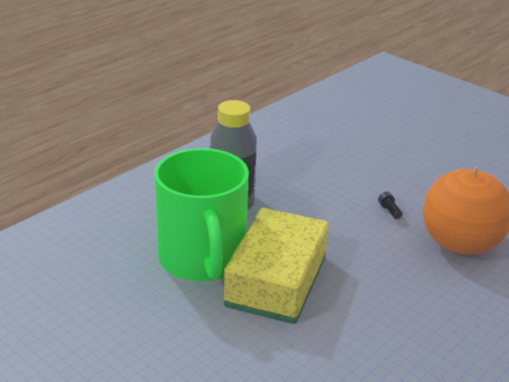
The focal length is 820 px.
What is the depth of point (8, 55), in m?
3.35
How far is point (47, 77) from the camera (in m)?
3.19
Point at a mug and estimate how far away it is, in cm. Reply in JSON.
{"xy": [200, 213], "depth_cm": 68.3}
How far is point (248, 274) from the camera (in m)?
0.67
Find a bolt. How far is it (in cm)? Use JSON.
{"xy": [390, 204], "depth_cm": 81.2}
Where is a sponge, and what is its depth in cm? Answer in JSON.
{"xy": [276, 265], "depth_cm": 67.8}
